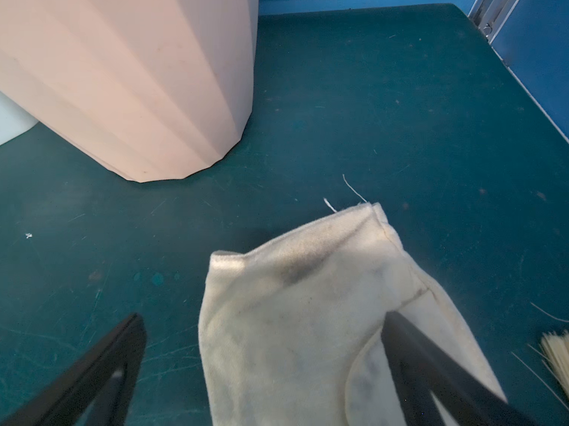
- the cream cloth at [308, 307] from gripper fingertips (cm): 6.3
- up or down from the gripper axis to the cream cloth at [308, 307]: down
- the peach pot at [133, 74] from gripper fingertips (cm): 13.1
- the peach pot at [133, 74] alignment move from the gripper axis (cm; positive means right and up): -7.0, 8.0
